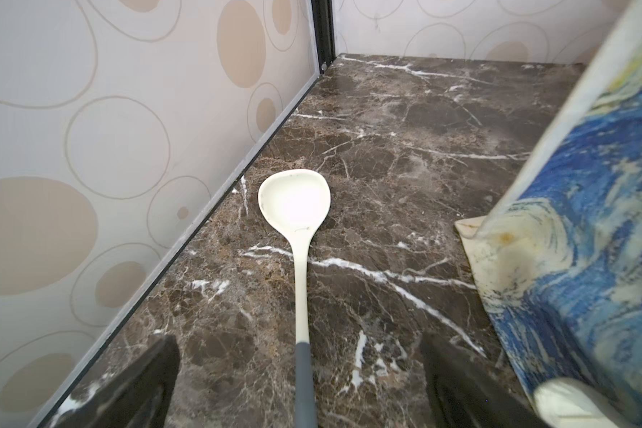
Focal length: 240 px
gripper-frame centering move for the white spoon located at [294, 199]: left 5 mm; down 23 mm
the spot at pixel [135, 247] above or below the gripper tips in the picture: above
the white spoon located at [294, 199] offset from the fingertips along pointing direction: 185 mm
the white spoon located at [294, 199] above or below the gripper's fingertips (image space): above
